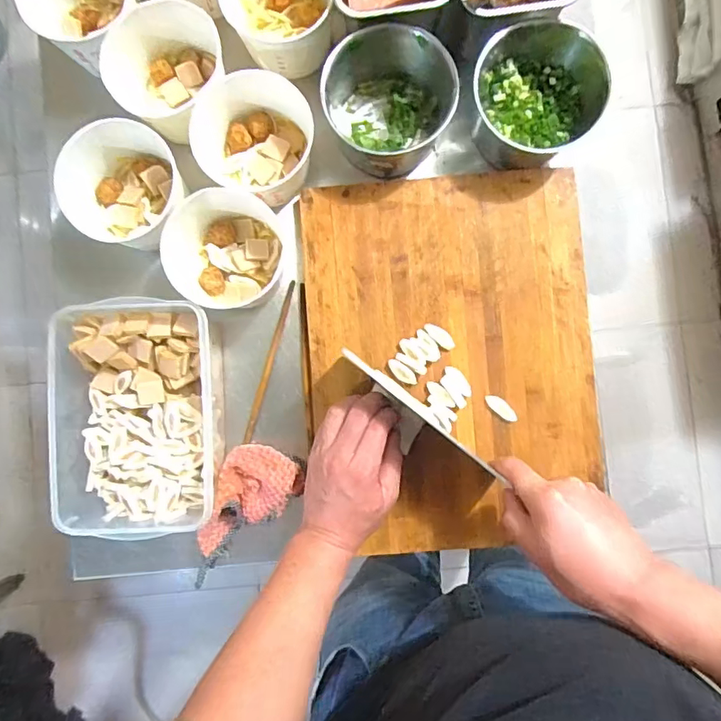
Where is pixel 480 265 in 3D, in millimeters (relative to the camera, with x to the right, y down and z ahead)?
(130, -103, 533)

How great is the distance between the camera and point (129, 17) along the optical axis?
1.557 ft

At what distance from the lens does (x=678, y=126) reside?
1394 mm

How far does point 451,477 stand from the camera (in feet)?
1.74

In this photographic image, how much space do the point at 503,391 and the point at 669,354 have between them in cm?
110.6

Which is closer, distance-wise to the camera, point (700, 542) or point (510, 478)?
point (510, 478)

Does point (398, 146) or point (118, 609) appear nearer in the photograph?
point (398, 146)

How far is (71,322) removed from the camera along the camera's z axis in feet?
1.65

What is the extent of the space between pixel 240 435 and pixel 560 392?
35.6 cm

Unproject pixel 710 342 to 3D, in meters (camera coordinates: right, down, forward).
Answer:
(0.965, -0.049, 1.362)

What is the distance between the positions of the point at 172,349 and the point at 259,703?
32.4cm

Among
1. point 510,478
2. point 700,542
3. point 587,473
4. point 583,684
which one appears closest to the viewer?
point 583,684

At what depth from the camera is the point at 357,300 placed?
0.54 meters

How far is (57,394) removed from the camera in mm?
492

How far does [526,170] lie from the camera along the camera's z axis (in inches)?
21.25

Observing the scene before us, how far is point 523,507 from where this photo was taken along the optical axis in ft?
1.37

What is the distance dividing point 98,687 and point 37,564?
1.259 feet

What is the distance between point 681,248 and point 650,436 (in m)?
0.54

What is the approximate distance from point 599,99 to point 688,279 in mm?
1108

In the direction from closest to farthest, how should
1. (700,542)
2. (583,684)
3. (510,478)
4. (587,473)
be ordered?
(583,684), (510,478), (587,473), (700,542)

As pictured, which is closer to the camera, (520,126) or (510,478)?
(510,478)

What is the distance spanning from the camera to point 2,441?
1.44 metres

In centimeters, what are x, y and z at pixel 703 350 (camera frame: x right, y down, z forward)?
(94.9, -2.8, 136.5)
